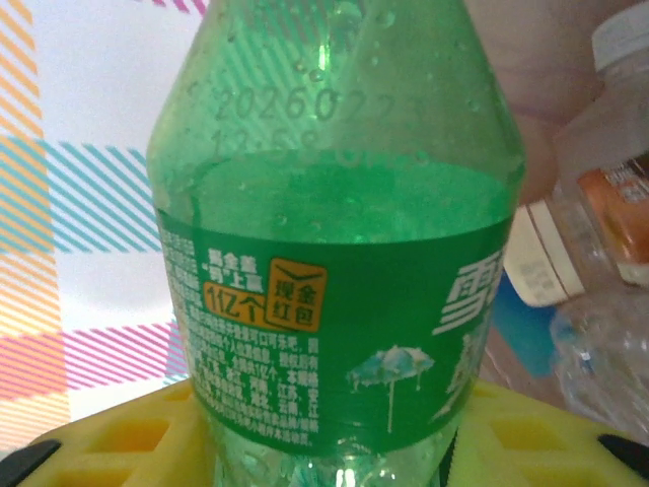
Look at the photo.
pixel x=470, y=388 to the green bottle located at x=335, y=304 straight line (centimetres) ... 3.5
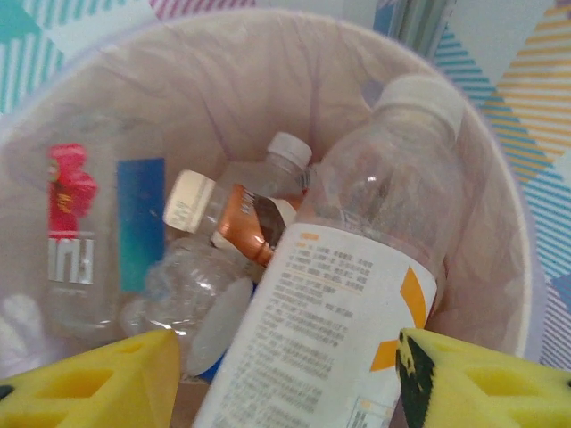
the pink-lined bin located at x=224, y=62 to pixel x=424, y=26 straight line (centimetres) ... 25.3
